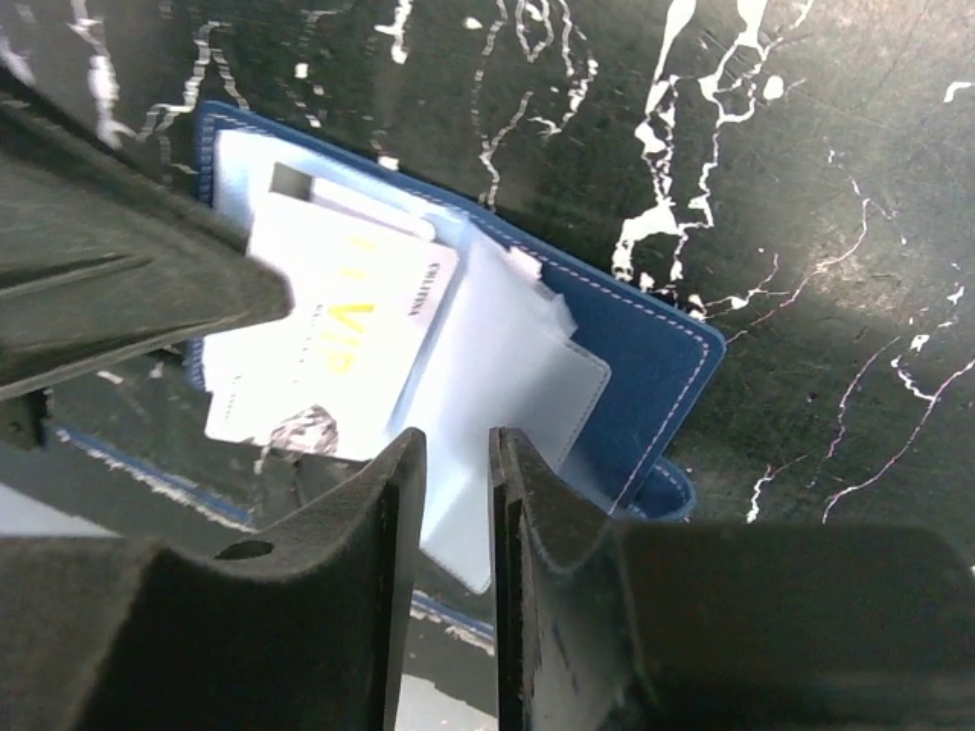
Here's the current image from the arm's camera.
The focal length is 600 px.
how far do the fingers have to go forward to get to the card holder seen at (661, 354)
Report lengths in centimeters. 2.7cm in the pointing direction.
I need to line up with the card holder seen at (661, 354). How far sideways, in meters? For the card holder seen at (661, 354): 0.057m right.
